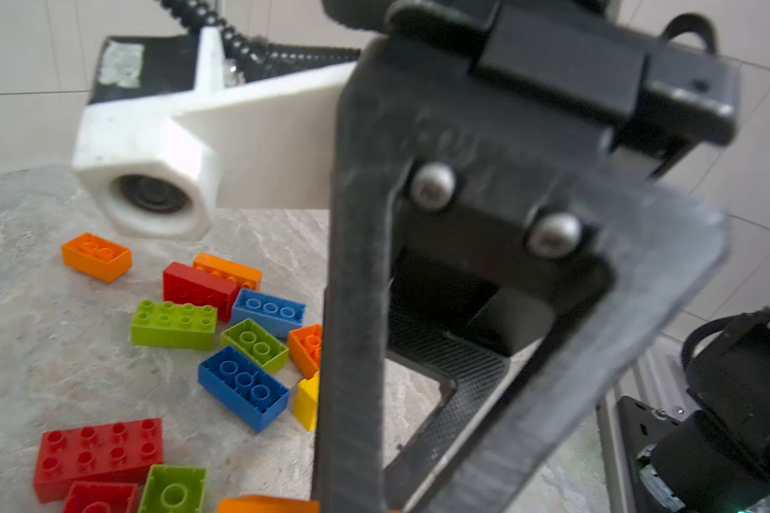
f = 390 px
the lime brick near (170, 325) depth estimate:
31 centimetres
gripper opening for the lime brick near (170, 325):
4 centimetres
